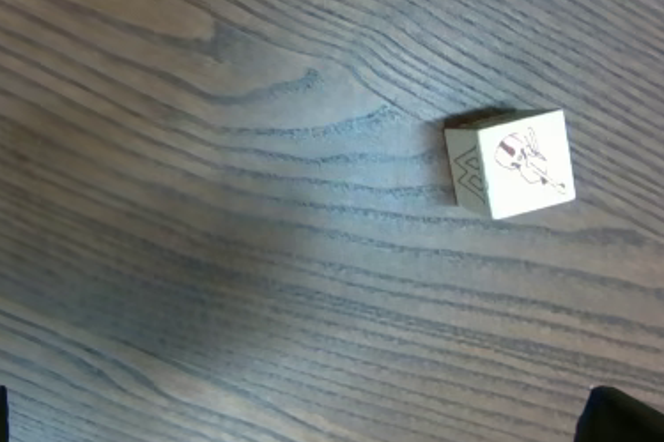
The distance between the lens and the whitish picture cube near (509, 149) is 18.8 cm.
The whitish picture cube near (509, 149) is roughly 3.8 cm across.
